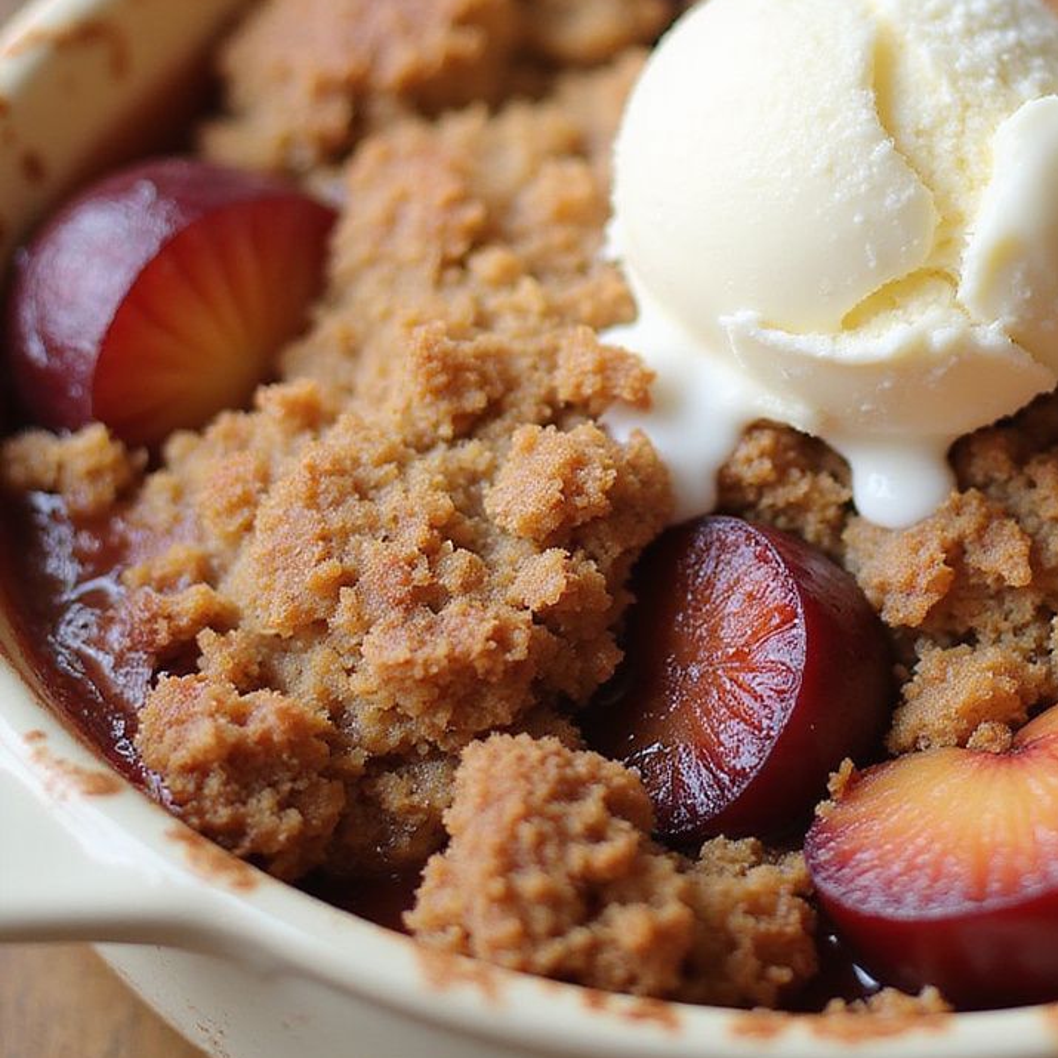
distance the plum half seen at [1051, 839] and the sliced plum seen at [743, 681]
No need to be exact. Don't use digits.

Three centimetres.

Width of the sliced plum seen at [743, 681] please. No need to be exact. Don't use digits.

Three centimetres.

